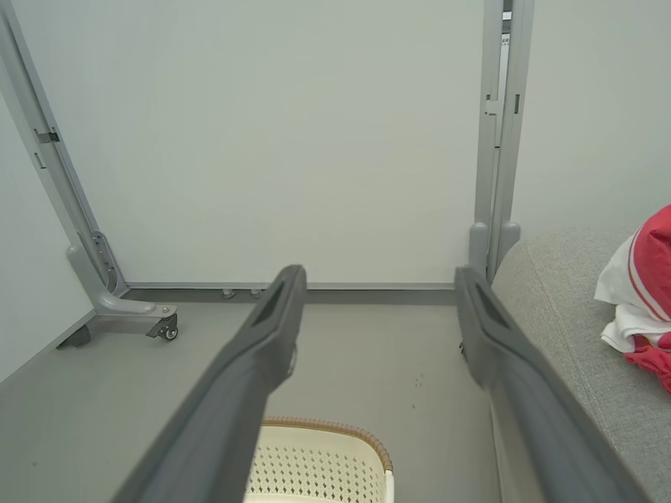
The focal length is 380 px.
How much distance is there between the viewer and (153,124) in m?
0.857

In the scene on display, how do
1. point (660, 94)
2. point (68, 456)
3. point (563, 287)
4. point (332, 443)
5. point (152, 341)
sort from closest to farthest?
1. point (563, 287)
2. point (332, 443)
3. point (660, 94)
4. point (68, 456)
5. point (152, 341)

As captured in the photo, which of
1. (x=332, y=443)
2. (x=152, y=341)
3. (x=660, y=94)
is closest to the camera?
(x=332, y=443)

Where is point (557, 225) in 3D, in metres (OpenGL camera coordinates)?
(0.478, 0.056, -0.767)

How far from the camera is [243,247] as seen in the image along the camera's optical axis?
3.161 feet

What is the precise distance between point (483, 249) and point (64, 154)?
1015 millimetres

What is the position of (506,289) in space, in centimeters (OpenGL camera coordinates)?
(23.3, -5.3, -49.3)

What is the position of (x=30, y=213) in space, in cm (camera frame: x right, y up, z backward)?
(-64.3, 8.2, -82.1)

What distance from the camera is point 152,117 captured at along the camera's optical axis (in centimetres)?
85.0

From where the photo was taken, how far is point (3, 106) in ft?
2.480

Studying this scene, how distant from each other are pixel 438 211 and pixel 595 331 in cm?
51.7

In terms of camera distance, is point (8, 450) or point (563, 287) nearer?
point (563, 287)

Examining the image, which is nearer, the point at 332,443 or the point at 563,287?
the point at 563,287

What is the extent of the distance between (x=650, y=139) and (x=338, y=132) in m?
0.608

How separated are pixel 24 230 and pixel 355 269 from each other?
0.713 meters

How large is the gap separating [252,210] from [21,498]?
2.180 feet

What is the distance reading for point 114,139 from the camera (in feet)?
2.929

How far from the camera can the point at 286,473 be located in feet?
1.794

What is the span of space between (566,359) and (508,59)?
1.887 feet

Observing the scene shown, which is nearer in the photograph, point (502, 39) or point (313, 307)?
point (502, 39)

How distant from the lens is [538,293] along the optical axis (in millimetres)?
418

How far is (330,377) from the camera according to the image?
2.557 feet

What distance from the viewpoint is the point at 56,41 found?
808mm
